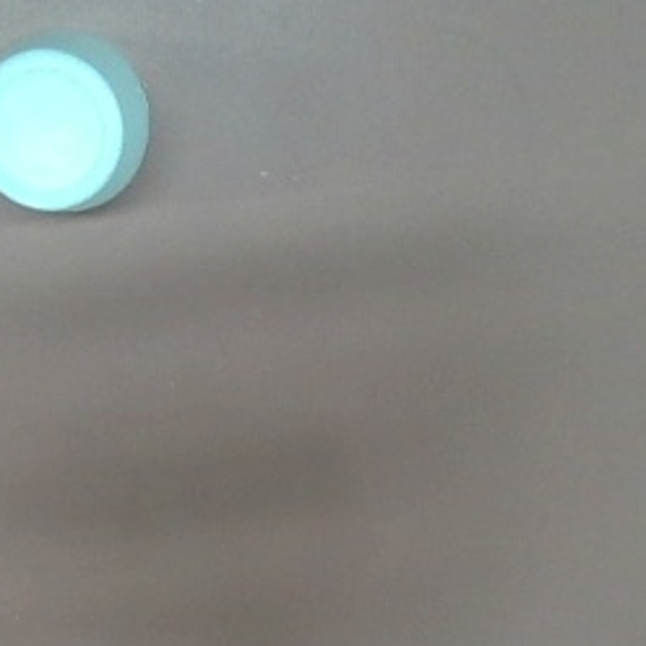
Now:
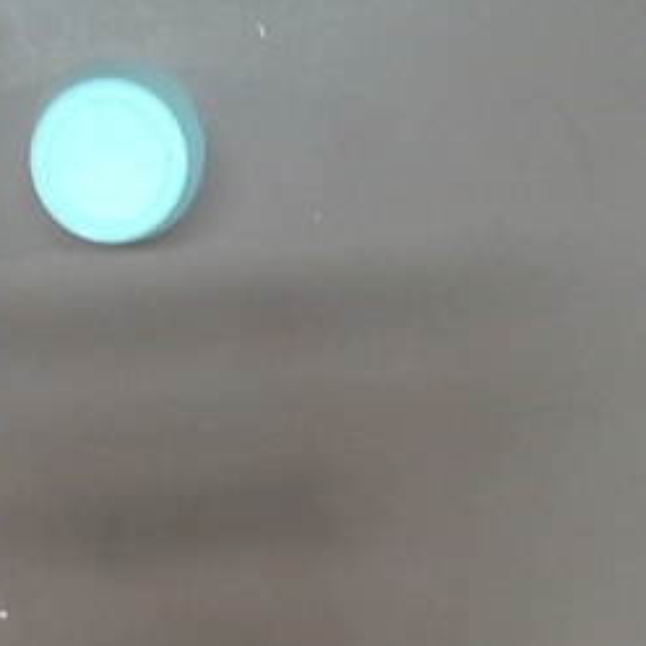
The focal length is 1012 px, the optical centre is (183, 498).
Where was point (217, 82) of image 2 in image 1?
[155, 47]
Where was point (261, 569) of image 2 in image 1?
[234, 523]
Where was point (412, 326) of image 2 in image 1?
[364, 277]
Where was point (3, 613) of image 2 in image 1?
out of view
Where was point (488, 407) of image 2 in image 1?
[444, 352]
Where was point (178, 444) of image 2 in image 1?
[143, 405]
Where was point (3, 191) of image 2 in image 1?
out of view
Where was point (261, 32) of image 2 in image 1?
out of view
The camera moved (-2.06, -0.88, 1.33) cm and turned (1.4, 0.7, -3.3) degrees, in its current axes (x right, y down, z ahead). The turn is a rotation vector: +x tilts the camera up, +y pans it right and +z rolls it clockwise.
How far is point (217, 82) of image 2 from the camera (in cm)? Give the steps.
Same point in image 1: (155, 47)
Lens distortion: small
Without the rotation = (155, 47) rotated by (-1.4, -0.7, 3.3) degrees = (168, 75)
Disparity in x = 168 - 217 = -49 px
Pixels from centre = 168 - 183 = -15 px
Depth = (focal length × move right - pixels from centre × move ahead) / disparity = (1012 × (-2.06) - (-15) × 1.33) / (-49) = (-2084.72 - (-19.95)) / (-49) = -2064.77 / (-49) = 42.1 cm
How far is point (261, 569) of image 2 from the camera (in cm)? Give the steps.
Same point in image 1: (234, 523)
Lens distortion: small
Without the rotation = (234, 523) rotated by (-1.4, -0.7, 3.3) degrees = (219, 550)
Disparity in x = 219 - 261 = -42 px
Pixels from centre = 219 - 183 = 36 px
Depth = (focal length × move right - pixels from centre × move ahead) / disparity = (1012 × (-2.06) - 36 × 1.33) / (-42) = (-2084.72 - 47.88) / (-42) = -2132.6 / (-42) = 50.8 cm
